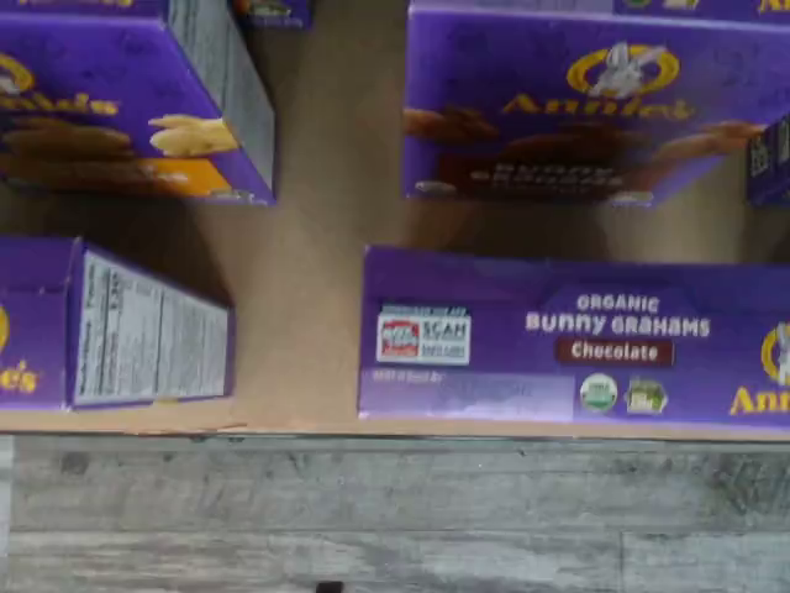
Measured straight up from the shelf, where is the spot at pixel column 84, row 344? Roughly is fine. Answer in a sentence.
Measured up from the shelf, the spot at pixel column 84, row 344 is at 19 cm.
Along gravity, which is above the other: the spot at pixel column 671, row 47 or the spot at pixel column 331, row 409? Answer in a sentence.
The one that's higher is the spot at pixel column 671, row 47.
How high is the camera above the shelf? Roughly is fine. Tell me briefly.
The camera is 40 cm above the shelf.
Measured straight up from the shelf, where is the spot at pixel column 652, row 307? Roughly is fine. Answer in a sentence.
Measured up from the shelf, the spot at pixel column 652, row 307 is at 21 cm.
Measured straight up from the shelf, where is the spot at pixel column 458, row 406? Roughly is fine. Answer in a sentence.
The spot at pixel column 458, row 406 is 20 cm above the shelf.
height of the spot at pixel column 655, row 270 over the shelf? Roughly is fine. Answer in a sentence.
Measured up from the shelf, the spot at pixel column 655, row 270 is at 20 cm.
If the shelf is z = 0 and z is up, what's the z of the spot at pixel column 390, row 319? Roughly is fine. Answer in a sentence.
The spot at pixel column 390, row 319 is 20 cm above the shelf.
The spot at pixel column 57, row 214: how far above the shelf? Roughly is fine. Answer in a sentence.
The spot at pixel column 57, row 214 is 0 cm above the shelf.
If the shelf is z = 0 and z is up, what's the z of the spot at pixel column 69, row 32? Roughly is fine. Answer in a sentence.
Relative to the shelf, the height of the spot at pixel column 69, row 32 is 19 cm.
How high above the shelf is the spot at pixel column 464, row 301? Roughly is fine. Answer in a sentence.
The spot at pixel column 464, row 301 is 20 cm above the shelf.
